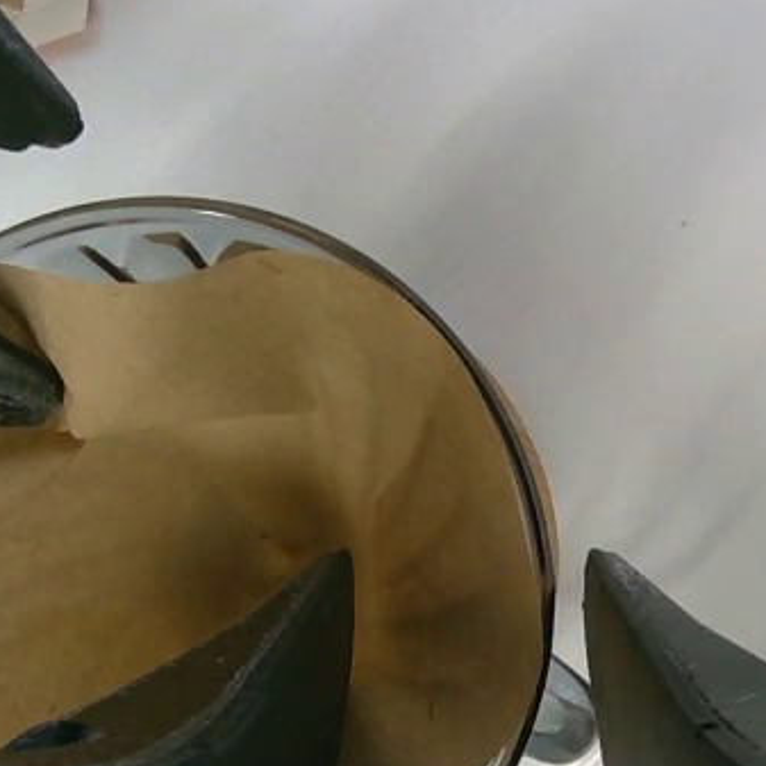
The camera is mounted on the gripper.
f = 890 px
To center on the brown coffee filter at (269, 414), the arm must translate left.
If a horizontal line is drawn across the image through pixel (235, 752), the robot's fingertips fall above it.
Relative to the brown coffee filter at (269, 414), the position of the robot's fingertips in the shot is lower.
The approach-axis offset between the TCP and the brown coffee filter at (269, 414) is 1.1 centimetres.
